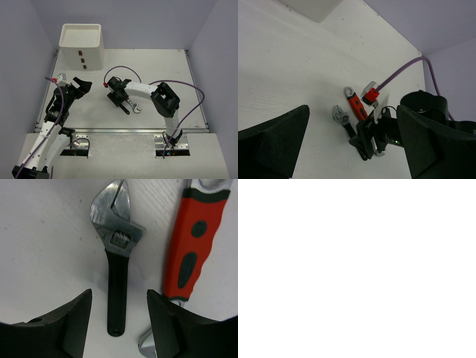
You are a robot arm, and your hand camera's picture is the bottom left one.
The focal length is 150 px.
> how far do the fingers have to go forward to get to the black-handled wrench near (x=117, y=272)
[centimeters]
1.3
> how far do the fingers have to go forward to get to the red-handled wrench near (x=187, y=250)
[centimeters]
1.4
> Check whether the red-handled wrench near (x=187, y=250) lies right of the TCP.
yep
